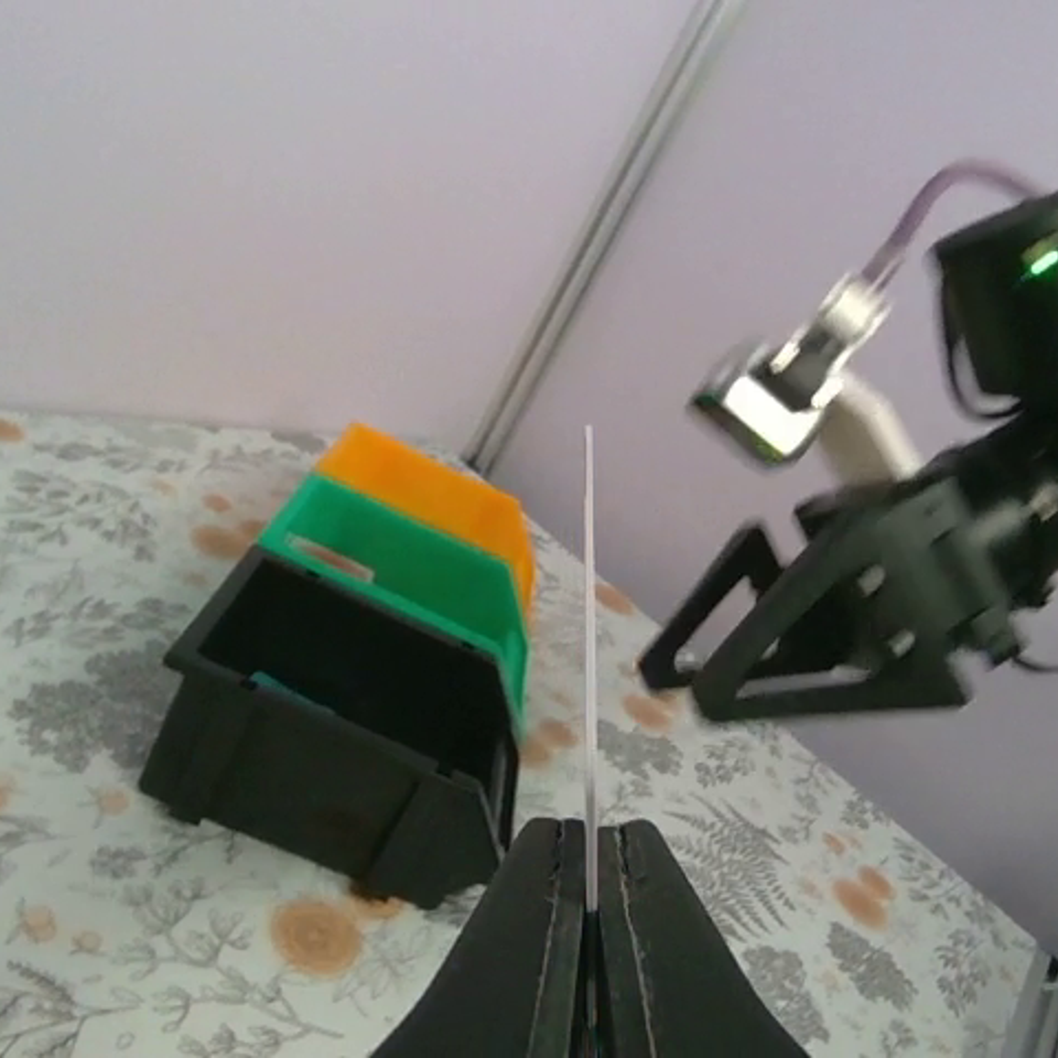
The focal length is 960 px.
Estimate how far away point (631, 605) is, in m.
0.882
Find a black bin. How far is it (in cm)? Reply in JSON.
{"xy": [333, 743], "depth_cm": 39.8}
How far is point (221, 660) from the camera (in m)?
0.456
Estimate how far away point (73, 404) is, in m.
0.678
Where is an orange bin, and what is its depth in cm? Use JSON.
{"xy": [373, 463], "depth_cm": 71.3}
